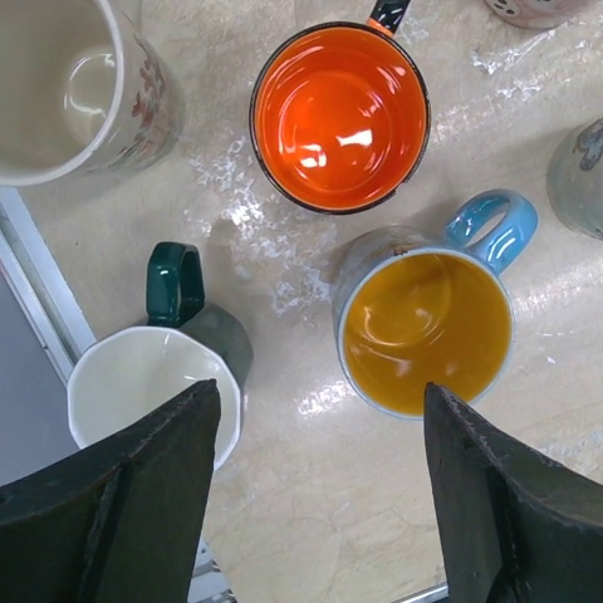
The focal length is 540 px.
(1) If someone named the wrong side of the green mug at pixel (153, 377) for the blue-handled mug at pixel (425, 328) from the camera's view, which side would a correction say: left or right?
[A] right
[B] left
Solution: [A] right
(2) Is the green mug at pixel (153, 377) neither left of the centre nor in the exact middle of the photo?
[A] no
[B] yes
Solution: [A] no
